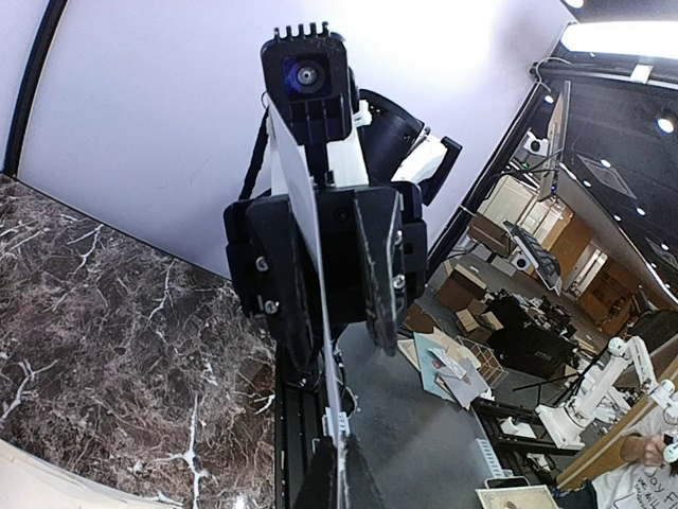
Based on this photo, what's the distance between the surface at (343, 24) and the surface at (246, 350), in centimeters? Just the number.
61.8

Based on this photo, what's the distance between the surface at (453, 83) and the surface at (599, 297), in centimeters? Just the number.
583.9

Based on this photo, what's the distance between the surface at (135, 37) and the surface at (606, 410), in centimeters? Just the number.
547.2

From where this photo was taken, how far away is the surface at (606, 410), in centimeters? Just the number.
345.4

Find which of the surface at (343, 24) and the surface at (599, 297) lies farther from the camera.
surface at (599, 297)

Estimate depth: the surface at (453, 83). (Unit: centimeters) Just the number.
65.8

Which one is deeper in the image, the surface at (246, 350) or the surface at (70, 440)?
surface at (246, 350)

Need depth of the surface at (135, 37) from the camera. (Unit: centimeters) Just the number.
56.1

